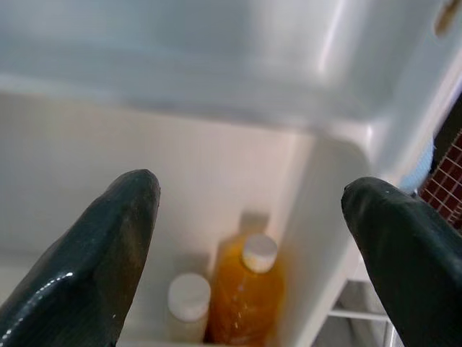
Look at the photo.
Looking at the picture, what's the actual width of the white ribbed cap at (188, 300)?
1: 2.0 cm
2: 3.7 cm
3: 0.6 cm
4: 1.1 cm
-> 2
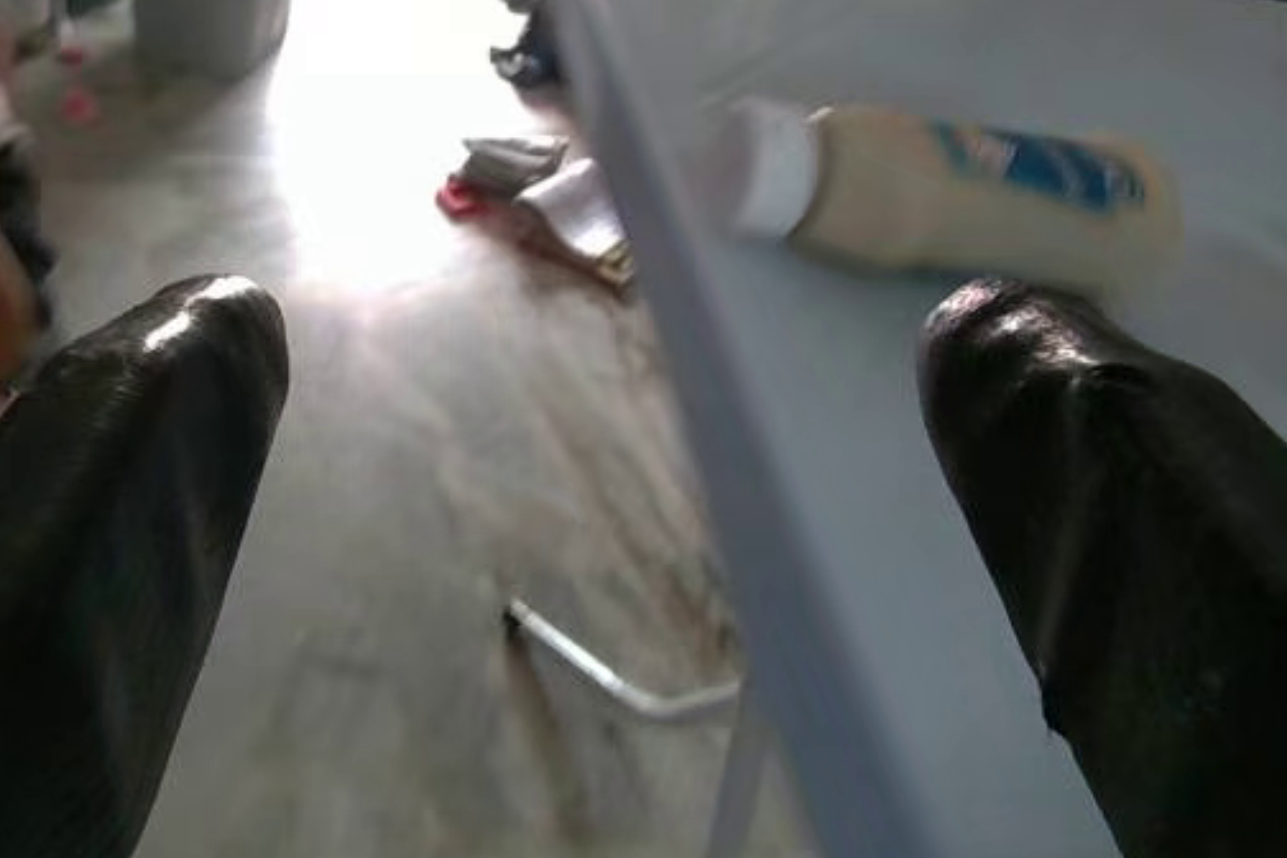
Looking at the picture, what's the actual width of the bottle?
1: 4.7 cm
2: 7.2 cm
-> 1
